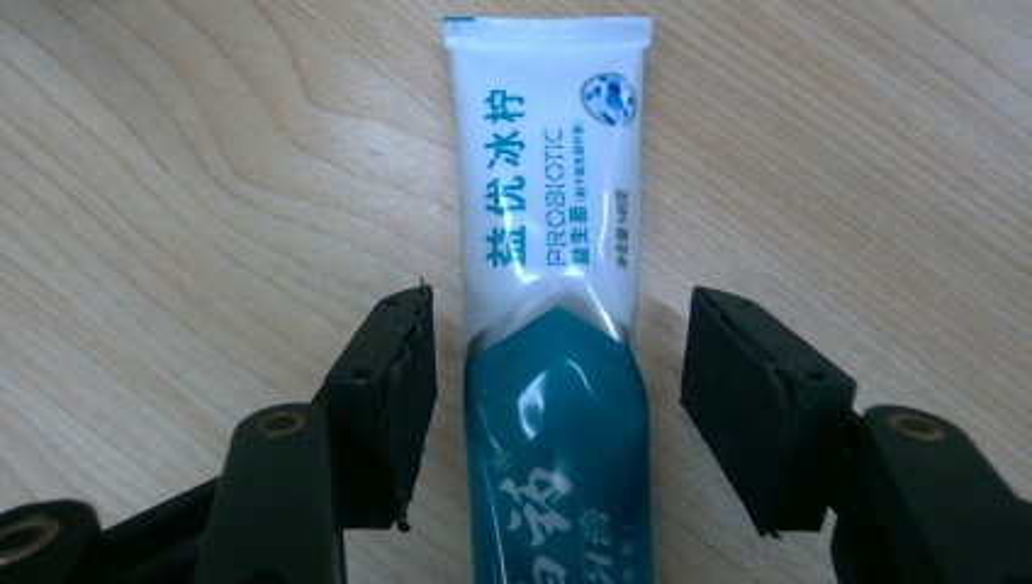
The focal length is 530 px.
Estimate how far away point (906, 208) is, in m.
0.12
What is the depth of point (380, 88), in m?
0.13
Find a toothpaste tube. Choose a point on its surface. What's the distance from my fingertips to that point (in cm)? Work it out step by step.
Where the fingertips would meet: at (556, 322), depth ≈ 11.2 cm
Toothpaste tube: at (546, 74), depth ≈ 11.1 cm
Forward = object depth − fingertip depth = 11.1 − 11.2 = -0.1 cm
Right of the fingertips ≈ -0.2 cm
Down from the fingertips ≈ -5.2 cm
Distance = √(forward² + right² + down²) = √((-0.1)² + (-0.2)² + (-5.2)²) = 5.2 cm
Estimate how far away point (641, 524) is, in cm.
8.5
